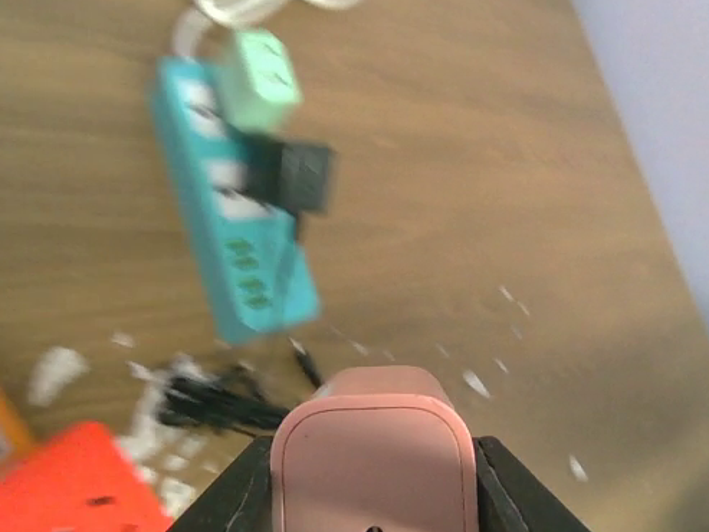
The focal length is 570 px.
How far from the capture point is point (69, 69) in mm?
311

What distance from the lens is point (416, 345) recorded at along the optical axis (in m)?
0.39

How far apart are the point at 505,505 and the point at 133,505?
14.2 cm

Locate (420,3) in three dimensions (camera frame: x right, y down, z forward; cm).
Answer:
(6.4, -25.2, 53.8)

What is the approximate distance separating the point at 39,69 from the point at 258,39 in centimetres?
11.7

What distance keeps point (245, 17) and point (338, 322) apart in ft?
0.72

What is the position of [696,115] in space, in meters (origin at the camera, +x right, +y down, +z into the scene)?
(0.427, -0.188, 0.686)

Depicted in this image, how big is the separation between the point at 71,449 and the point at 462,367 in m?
0.29

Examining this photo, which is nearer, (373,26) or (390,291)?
(390,291)

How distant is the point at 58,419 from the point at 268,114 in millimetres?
178

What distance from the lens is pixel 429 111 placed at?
487 mm

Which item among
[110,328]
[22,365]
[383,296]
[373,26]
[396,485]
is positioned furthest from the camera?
[373,26]

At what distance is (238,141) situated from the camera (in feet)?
1.05

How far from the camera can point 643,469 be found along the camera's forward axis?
49.1 cm

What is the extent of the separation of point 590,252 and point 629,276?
6.7cm

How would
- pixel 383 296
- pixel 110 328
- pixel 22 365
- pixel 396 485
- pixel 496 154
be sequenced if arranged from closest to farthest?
pixel 396 485
pixel 22 365
pixel 110 328
pixel 383 296
pixel 496 154

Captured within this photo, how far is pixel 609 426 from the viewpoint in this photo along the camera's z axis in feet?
1.58

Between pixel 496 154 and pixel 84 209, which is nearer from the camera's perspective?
pixel 84 209

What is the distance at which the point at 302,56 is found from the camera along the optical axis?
41.9cm

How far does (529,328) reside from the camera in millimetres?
465

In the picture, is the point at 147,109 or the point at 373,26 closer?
the point at 147,109

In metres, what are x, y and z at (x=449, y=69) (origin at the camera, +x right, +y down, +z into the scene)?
(0.089, -0.184, 0.527)

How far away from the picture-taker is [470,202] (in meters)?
0.48
